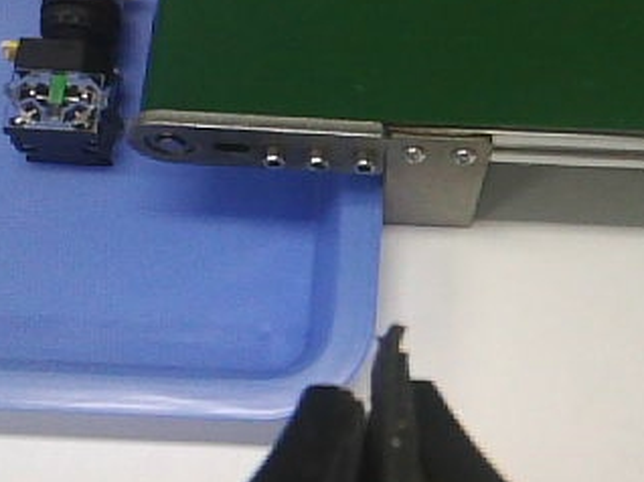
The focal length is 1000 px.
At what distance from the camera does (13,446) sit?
330mm

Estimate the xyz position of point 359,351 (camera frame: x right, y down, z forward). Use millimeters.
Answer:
(12, 34, 310)

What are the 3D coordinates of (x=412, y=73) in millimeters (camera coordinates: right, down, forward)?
(27, -51, 301)

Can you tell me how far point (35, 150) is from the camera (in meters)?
0.36

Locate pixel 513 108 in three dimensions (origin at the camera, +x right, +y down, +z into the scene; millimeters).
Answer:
(57, -40, 295)

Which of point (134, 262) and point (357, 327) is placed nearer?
point (357, 327)

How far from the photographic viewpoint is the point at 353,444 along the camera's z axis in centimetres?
9.8

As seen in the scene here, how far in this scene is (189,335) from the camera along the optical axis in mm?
342

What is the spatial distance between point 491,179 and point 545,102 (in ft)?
0.23

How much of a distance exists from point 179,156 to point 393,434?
0.23 metres

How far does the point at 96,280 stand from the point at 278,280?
0.06 metres

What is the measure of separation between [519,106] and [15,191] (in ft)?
0.61

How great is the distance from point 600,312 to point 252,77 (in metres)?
0.15

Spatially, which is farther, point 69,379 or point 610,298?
point 610,298

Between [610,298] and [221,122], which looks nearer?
[221,122]

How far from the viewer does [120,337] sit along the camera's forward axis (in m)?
0.34

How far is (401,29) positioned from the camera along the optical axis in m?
0.31

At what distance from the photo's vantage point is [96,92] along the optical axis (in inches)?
13.86

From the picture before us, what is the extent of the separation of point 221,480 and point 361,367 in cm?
5.9

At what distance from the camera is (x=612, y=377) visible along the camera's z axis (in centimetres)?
33.7

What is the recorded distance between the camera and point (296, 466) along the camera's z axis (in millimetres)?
91
